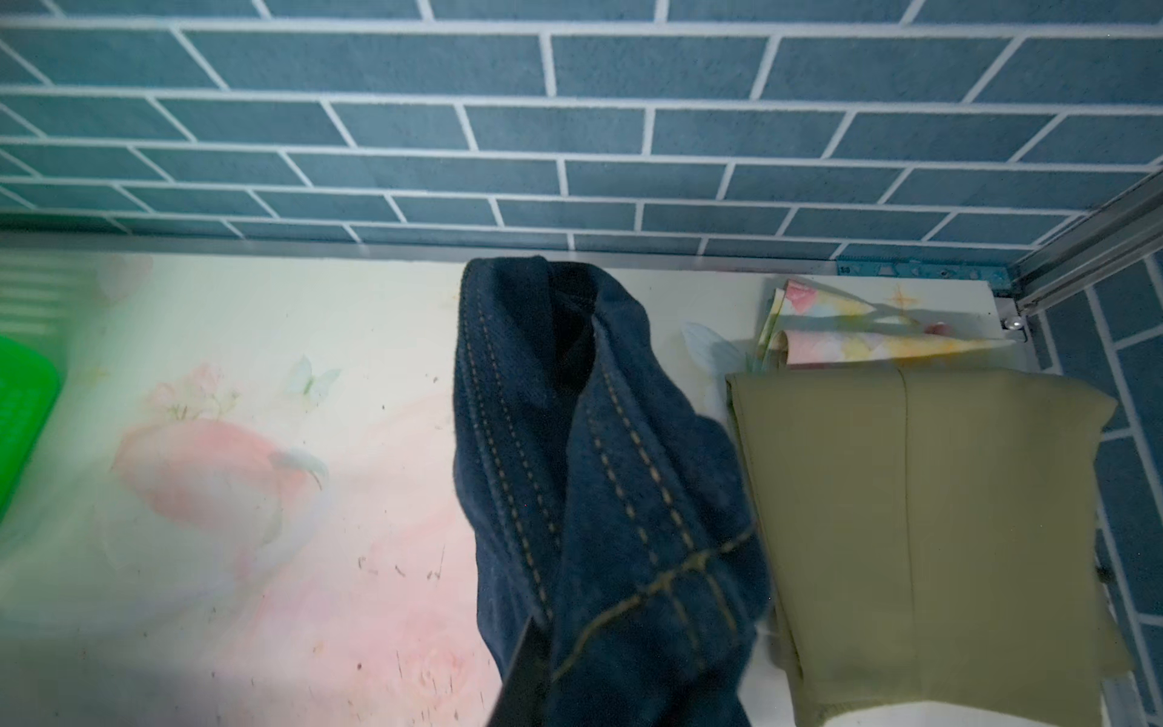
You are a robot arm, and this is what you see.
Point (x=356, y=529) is 0.00 m above the table.
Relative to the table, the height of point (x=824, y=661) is 0.05 m.
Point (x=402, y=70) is 0.15 m above the table.
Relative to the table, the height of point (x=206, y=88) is 0.13 m.
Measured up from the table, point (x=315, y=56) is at 0.15 m.
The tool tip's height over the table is 0.22 m.
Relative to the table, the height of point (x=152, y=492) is 0.00 m.
